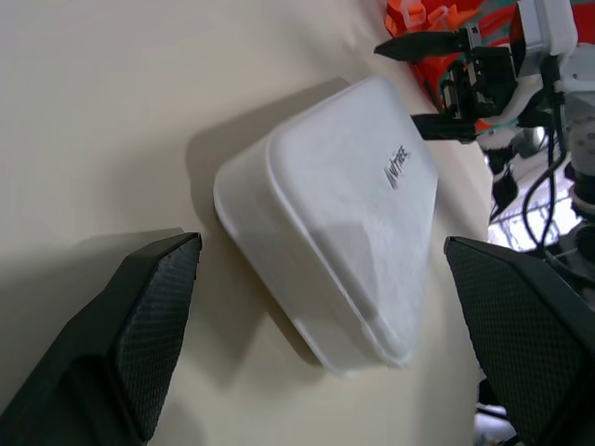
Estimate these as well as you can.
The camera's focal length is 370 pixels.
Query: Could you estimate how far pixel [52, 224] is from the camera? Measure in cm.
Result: 8.4
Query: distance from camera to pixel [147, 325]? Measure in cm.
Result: 6.7
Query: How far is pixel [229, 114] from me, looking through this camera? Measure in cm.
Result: 14.5
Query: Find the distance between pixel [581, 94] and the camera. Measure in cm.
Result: 26.1
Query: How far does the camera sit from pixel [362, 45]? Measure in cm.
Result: 34.4
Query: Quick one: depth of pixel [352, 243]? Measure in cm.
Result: 10.4
